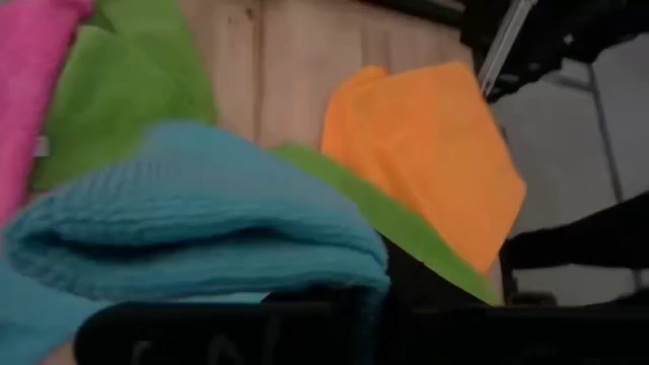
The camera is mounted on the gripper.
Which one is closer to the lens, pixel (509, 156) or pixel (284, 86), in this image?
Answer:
Pixel (284, 86)
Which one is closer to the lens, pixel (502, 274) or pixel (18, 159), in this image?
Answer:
Pixel (18, 159)
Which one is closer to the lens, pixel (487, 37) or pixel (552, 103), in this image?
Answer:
Pixel (487, 37)
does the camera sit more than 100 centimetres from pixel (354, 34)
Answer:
No
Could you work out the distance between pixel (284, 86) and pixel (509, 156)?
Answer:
33.9 centimetres
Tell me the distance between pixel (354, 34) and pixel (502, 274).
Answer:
38.2 centimetres
